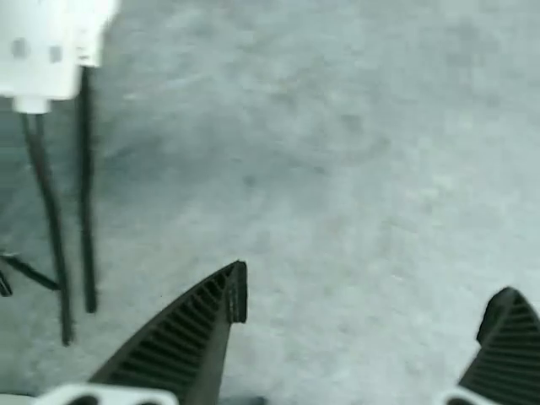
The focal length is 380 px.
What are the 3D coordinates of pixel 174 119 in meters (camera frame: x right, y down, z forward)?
(-0.049, -0.039, 0.178)

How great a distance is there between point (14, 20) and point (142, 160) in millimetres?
72

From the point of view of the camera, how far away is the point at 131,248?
0.198m

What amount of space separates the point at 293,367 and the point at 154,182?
12.7 centimetres

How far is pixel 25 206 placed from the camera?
0.633 ft

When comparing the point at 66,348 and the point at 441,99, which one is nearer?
the point at 441,99

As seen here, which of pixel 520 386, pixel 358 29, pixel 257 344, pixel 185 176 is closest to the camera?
pixel 520 386

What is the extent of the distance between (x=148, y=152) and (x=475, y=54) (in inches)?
6.09

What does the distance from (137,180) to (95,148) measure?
2.4cm

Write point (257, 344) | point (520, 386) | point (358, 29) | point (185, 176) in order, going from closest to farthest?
point (520, 386) → point (358, 29) → point (185, 176) → point (257, 344)

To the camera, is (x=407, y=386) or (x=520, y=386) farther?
(x=407, y=386)

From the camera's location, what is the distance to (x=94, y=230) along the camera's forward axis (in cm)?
19.5

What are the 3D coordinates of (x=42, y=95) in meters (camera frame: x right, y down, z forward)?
(-0.096, -0.043, 0.154)

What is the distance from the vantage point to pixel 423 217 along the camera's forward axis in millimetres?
188

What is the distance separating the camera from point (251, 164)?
18.3 centimetres

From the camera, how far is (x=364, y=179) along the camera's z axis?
0.602 ft

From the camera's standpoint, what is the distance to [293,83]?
6.78 inches

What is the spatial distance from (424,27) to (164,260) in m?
0.165

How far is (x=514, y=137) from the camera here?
0.575 ft

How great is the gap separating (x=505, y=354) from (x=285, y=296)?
12.8 cm

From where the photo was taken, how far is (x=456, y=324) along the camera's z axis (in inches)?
8.04

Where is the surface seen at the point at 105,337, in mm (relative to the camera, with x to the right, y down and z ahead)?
(-97, 75, 214)

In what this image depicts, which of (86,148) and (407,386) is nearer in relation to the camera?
(86,148)
